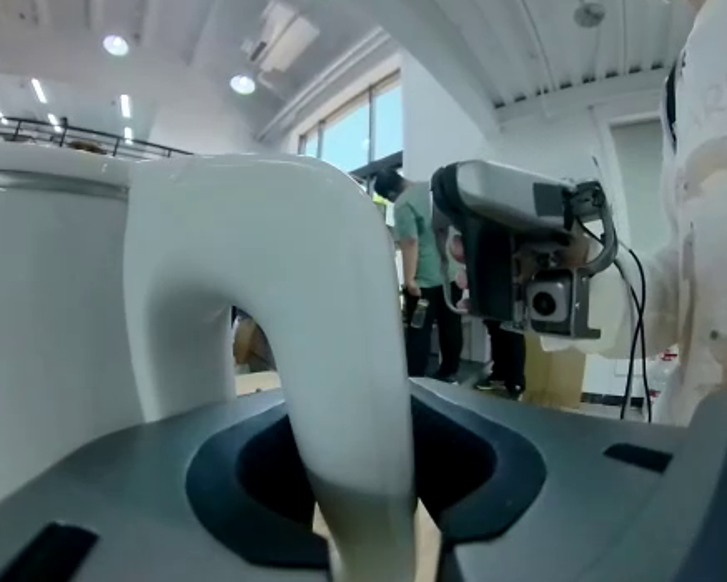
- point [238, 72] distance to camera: 11.3 feet
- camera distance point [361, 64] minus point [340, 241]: 10.4 feet
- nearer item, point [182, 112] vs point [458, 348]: point [458, 348]
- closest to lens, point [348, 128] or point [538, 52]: point [538, 52]
